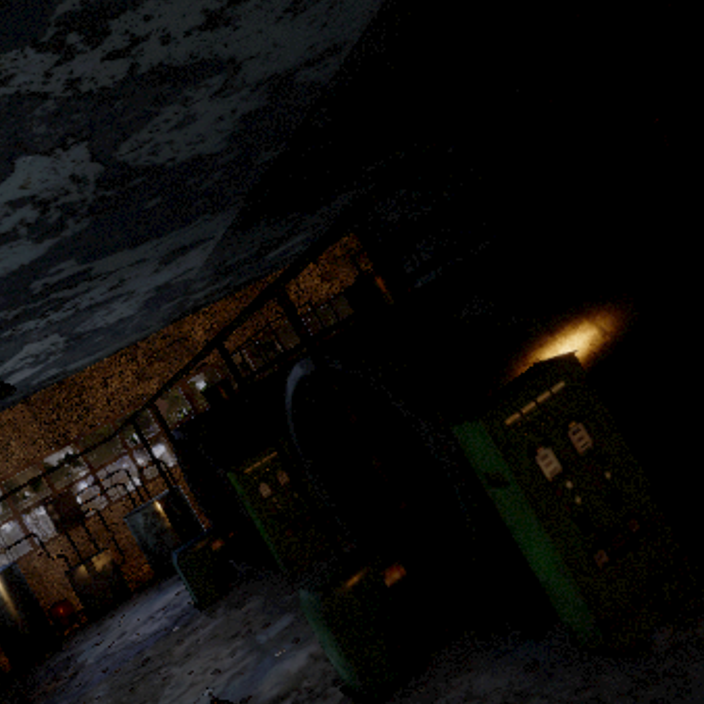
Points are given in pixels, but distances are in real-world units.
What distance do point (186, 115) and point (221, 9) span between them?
1835 millimetres

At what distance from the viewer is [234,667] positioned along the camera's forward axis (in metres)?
10.2

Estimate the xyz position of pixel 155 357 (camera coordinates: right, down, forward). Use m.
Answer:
(-6.76, 0.19, 21.77)

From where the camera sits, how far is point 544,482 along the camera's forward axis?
635 centimetres

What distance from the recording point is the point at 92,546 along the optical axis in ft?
64.1

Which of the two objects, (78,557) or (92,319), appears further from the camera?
(78,557)

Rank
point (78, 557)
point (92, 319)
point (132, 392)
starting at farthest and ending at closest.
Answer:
point (132, 392), point (78, 557), point (92, 319)

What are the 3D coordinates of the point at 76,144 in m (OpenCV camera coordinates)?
(-2.99, -2.23, 6.85)

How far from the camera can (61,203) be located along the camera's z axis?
26.1 ft

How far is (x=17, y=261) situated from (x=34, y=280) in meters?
1.17

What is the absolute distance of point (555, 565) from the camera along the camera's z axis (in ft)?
20.8

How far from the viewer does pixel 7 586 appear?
17.0 metres

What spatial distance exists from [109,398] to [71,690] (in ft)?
32.0

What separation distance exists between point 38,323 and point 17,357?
2.11 metres

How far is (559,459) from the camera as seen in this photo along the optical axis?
21.3 ft

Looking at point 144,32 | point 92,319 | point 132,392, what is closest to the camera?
point 144,32

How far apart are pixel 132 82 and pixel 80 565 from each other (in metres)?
16.1

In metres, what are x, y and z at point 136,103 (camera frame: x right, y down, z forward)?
(-2.31, -2.62, 6.83)

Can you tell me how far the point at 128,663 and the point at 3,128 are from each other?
11273 millimetres

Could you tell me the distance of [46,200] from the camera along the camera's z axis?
7.65 m

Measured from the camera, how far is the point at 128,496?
2035 centimetres
